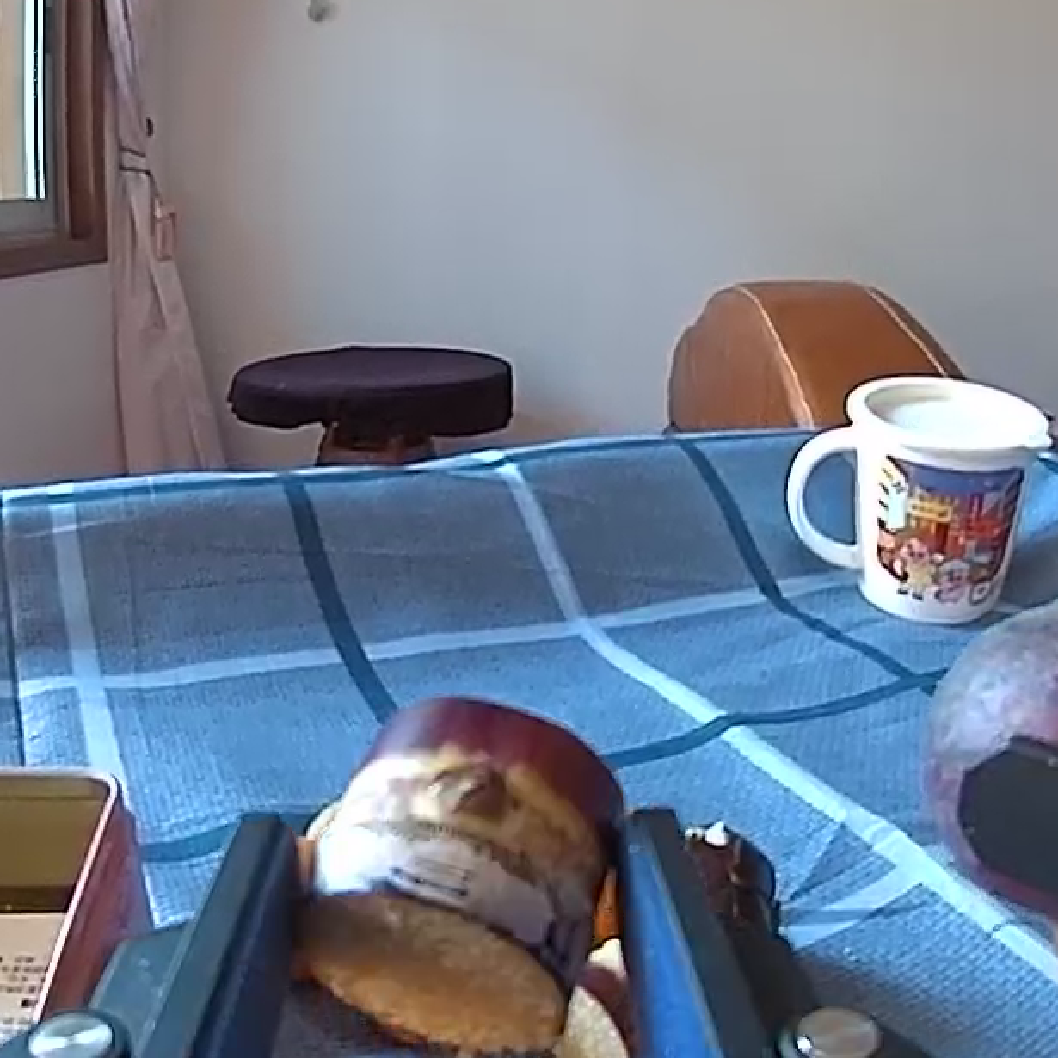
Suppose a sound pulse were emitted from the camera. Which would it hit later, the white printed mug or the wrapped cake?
the white printed mug
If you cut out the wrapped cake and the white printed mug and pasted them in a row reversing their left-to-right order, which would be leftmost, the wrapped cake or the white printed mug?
the white printed mug
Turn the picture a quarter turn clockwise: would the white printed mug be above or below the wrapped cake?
below
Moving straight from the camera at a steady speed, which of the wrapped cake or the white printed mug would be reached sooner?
the wrapped cake
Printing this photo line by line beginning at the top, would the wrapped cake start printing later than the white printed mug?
yes
